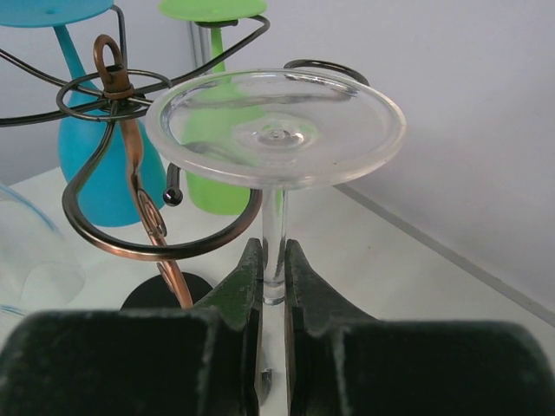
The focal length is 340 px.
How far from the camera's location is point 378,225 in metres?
0.56

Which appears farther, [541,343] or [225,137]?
[225,137]

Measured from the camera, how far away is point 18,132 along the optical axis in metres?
0.62

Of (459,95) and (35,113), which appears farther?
(35,113)

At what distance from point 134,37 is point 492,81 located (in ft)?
2.10

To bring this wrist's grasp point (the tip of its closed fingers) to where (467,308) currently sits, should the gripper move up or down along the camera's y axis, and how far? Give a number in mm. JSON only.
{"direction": "down", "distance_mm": 118}

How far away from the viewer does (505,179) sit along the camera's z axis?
0.42 metres

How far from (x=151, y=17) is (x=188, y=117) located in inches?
27.64

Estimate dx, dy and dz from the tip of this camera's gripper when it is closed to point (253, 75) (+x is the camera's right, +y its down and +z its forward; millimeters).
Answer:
(-9, -71, -11)

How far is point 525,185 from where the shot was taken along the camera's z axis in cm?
41.0

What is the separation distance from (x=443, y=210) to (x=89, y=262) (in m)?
0.53

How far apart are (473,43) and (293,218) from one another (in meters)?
0.34

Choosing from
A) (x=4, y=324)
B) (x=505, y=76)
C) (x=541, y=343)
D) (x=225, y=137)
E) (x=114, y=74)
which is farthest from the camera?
(x=4, y=324)

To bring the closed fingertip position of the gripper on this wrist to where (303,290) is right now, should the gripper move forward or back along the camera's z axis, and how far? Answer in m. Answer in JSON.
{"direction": "back", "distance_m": 0.059}

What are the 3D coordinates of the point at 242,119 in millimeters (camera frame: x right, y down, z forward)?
(-13, -30, 116)

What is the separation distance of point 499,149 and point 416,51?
0.528ft

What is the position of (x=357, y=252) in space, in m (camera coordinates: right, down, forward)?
(0.117, 0.068, 0.514)

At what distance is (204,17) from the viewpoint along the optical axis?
21.5 centimetres

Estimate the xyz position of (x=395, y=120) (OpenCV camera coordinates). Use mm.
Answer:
(37, -28, 108)

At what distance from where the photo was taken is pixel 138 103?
17.6 cm

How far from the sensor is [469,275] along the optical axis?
1.609 ft

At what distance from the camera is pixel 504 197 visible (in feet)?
1.43

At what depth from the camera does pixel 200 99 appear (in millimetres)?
119

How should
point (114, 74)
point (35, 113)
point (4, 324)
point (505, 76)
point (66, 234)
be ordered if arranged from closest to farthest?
point (114, 74)
point (505, 76)
point (4, 324)
point (66, 234)
point (35, 113)

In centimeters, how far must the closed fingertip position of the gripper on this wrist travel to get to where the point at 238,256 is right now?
36.0

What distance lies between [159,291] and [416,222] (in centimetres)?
41.2
